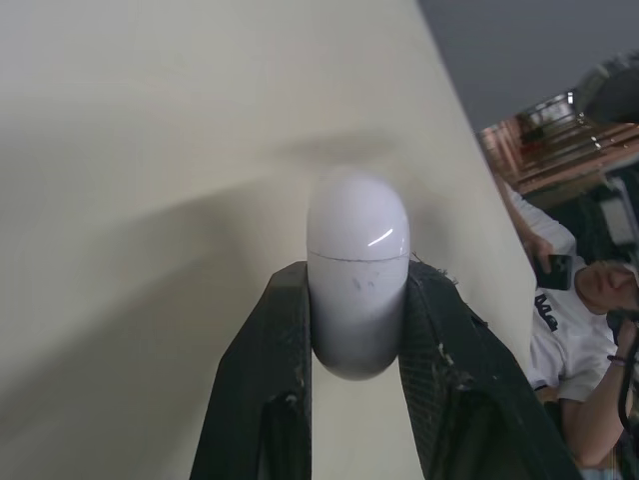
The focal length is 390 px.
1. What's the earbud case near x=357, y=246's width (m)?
approximately 0.020 m
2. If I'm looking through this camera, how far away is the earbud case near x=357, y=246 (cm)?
approximately 7.4 cm
